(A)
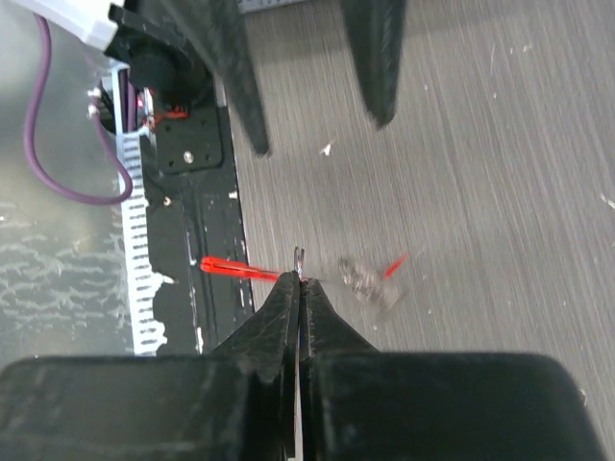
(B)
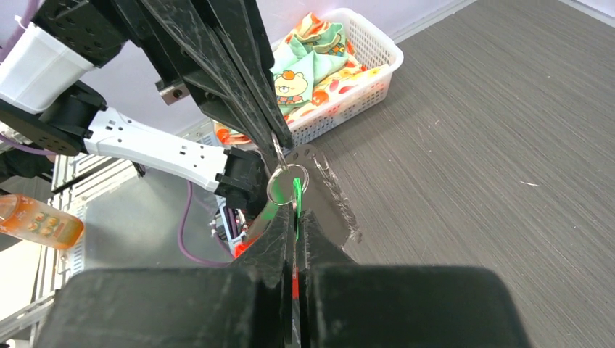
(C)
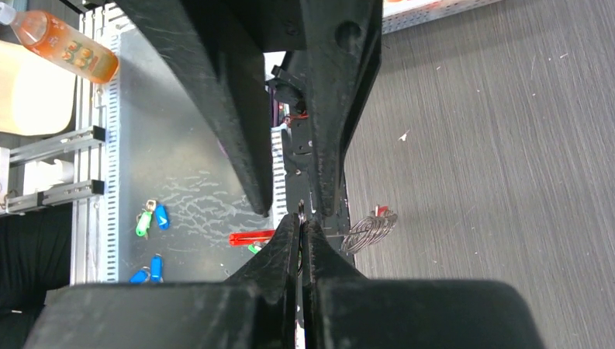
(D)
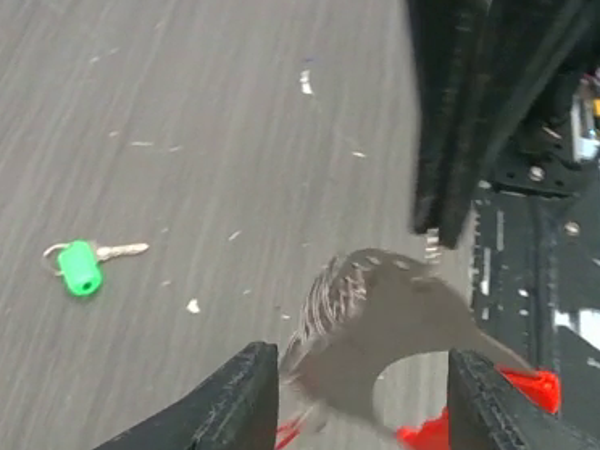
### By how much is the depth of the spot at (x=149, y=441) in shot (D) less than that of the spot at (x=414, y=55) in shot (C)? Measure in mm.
445 mm

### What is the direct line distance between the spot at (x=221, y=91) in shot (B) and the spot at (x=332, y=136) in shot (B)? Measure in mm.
about 498 mm

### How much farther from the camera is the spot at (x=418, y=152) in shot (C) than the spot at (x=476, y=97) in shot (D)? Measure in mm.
358 mm

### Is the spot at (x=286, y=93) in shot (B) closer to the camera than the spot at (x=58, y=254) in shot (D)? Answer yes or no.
no

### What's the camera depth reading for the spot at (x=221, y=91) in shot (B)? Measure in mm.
about 169 mm

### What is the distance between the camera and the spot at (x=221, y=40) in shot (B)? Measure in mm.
about 153 mm

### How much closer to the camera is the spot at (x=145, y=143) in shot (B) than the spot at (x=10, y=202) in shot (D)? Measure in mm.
78 mm

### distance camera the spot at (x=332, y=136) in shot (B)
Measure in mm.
about 654 mm

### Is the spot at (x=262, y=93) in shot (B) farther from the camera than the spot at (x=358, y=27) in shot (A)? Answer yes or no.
yes

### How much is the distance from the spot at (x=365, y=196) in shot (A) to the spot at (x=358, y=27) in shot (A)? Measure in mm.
about 311 mm

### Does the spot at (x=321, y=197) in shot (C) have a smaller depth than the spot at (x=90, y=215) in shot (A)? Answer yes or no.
yes

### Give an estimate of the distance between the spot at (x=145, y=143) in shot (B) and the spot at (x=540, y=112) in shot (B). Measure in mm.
about 657 mm

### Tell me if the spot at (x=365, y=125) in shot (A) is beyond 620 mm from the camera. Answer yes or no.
no

